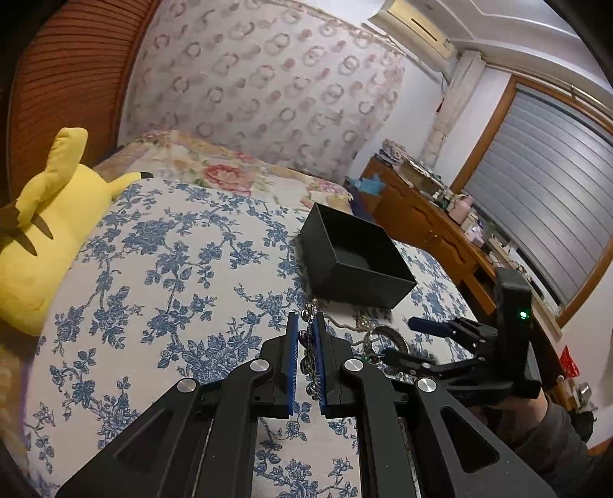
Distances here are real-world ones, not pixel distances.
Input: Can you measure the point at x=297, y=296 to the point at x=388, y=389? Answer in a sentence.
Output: The point at x=388, y=389 lies at a distance from the point at x=297, y=296 of about 0.6 feet.
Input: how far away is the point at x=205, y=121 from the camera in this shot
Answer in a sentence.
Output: The point at x=205, y=121 lies at roughly 5.2 feet from the camera.
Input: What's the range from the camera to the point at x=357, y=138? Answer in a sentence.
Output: The point at x=357, y=138 has a depth from the camera of 6.5 feet.
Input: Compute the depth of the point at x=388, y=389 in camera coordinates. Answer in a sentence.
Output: The point at x=388, y=389 lies at roughly 0.2 feet from the camera.
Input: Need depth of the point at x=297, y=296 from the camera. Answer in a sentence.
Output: The distance from the camera to the point at x=297, y=296 comes out to 0.8 feet.
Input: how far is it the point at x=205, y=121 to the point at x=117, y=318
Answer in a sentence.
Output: distance from the point at x=205, y=121 to the point at x=117, y=318 is roughly 6.6 feet
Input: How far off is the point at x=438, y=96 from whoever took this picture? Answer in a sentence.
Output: The distance between the lens and the point at x=438, y=96 is 5.8 feet.
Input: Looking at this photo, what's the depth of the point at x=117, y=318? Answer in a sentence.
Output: The estimated depth of the point at x=117, y=318 from the camera is 0.5 feet.
